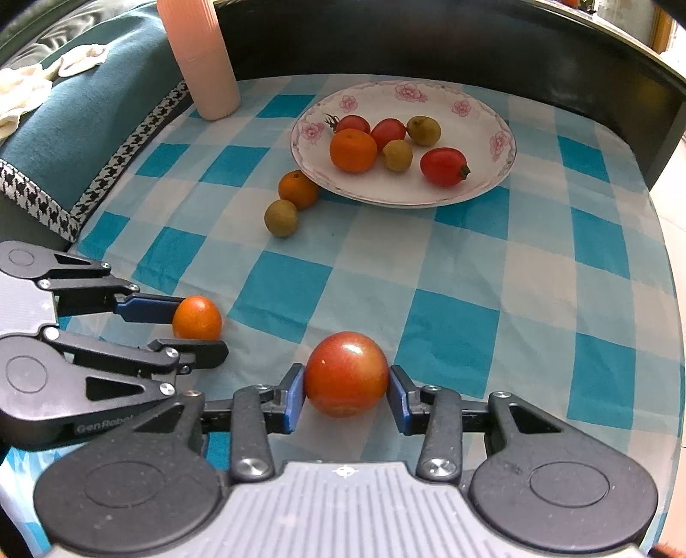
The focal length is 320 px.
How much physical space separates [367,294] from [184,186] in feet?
0.714

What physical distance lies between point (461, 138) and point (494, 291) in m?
0.149

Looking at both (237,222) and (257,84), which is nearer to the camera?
(237,222)

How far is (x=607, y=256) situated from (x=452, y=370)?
0.531 ft

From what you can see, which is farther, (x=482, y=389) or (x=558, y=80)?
(x=558, y=80)

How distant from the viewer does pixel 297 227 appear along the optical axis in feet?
0.758

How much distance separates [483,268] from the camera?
197 mm

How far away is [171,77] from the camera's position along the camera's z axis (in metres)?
0.301

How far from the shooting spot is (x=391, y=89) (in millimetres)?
268

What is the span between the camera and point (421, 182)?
22.8 centimetres

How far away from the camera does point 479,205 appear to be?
0.221 metres

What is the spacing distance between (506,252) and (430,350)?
0.299ft

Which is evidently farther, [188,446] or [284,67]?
[284,67]

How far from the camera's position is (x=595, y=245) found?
0.191m

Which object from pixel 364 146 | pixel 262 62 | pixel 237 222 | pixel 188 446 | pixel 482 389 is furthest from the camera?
pixel 262 62

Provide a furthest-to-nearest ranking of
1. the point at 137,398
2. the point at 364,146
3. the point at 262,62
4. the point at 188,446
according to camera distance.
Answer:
the point at 262,62 → the point at 364,146 → the point at 137,398 → the point at 188,446

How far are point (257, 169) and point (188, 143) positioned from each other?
0.128 meters

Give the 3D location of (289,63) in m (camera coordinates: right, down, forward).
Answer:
(-0.076, -0.317, 0.340)

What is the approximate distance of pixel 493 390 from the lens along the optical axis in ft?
0.528

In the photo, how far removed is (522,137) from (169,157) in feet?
1.260

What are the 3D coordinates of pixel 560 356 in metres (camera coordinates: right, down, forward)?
(0.132, 0.036, 0.162)

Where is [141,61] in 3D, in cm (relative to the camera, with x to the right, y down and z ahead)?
(-24.8, -28.8, 24.5)

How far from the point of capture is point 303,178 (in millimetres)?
223
